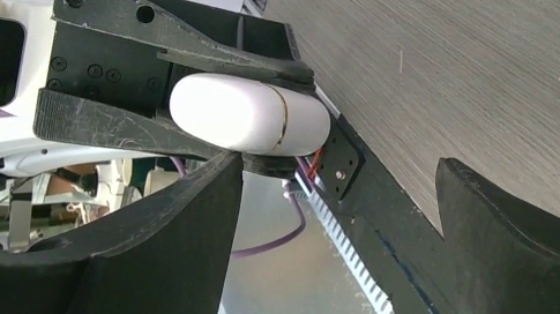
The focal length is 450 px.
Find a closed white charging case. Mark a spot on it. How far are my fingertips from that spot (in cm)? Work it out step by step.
Where the fingertips would meet: at (337, 167), depth ≈ 14.9 cm
Closed white charging case: at (246, 114), depth ≈ 13.5 cm
Forward = object depth - fingertip depth = 13.5 - 14.9 = -1.4 cm
Right of the fingertips ≈ -2.7 cm
Down from the fingertips ≈ -1.7 cm
Total distance = sqrt(forward^2 + right^2 + down^2) = sqrt((-1.4)^2 + (-2.7)^2 + (-1.7)^2) = 3.5 cm
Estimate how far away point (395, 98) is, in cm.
46.5
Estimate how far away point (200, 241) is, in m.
0.11
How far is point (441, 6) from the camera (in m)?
0.42
